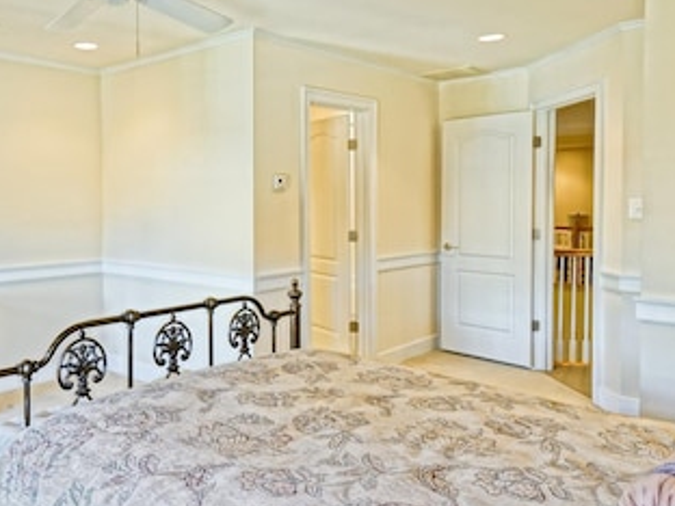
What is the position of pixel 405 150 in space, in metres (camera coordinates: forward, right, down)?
(5.23, 0.51, -0.86)

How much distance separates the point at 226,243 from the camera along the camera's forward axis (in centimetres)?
388

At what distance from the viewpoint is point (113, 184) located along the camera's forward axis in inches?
178

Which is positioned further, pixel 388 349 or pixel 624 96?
pixel 388 349

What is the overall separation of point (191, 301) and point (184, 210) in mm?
630

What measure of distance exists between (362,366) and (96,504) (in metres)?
1.30

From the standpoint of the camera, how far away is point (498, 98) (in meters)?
5.33

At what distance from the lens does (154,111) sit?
4.20 metres

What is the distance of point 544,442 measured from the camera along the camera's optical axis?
179 cm

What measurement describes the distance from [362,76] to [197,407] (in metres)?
3.41

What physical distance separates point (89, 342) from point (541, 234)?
13.2 feet

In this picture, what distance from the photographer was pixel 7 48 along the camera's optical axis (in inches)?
147

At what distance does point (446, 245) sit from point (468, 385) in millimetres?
3390

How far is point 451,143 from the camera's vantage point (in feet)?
18.0

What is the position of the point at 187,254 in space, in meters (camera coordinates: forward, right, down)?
(4.10, -1.05, 0.01)

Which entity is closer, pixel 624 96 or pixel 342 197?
pixel 624 96

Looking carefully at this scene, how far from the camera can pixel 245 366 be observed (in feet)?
7.64

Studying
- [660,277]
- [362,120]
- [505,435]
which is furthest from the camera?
[362,120]

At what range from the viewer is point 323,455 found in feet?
5.22

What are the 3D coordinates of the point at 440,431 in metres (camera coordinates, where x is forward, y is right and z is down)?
(1.82, 0.26, 0.49)

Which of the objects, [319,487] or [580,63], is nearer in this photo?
[319,487]

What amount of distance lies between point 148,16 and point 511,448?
2810mm

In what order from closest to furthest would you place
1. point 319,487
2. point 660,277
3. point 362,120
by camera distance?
1. point 319,487
2. point 660,277
3. point 362,120
